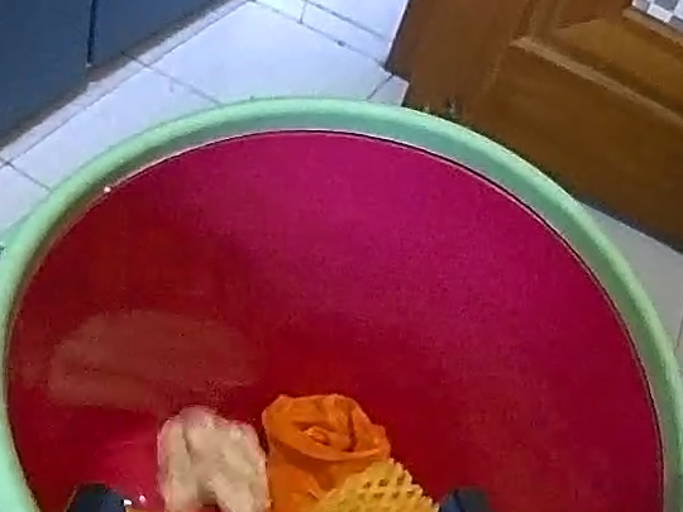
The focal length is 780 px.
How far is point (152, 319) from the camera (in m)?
0.34
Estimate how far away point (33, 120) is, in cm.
101.0
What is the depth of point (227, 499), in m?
0.42
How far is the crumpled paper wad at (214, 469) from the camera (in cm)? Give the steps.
True size ~ 6.1 cm
Opposite edges: (157, 469), (266, 469)
Apparent size = 266 - 157 = 109 px
Depth = focal length * true size / apparent size = 780 * 6.1 / 109 = 43.7 cm
